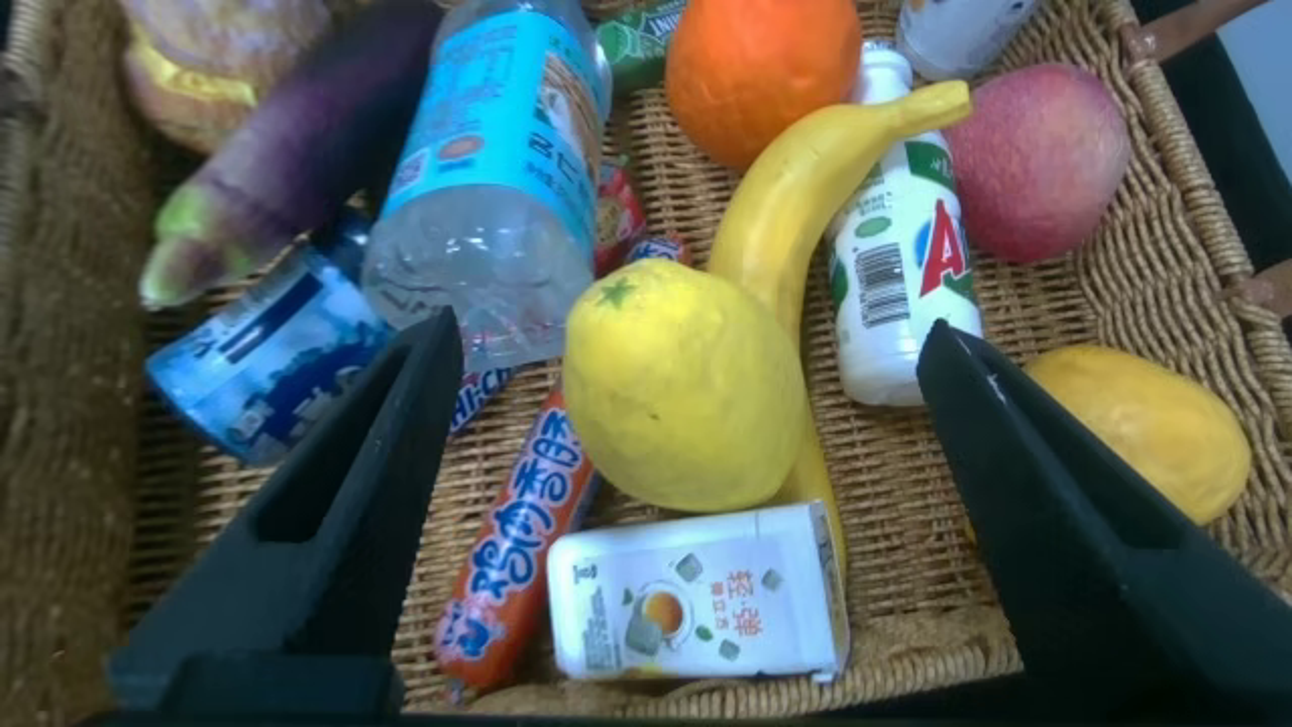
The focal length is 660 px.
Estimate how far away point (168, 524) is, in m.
0.223
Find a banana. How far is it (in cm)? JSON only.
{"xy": [810, 170], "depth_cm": 23.0}
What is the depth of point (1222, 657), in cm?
6.6
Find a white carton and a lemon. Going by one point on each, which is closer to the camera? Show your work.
White carton: at (697, 596), depth ≈ 17.6 cm
Lemon: at (683, 374), depth ≈ 15.6 cm
Depths: 15.6 < 17.6
Answer: lemon
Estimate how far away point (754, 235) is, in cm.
23.0
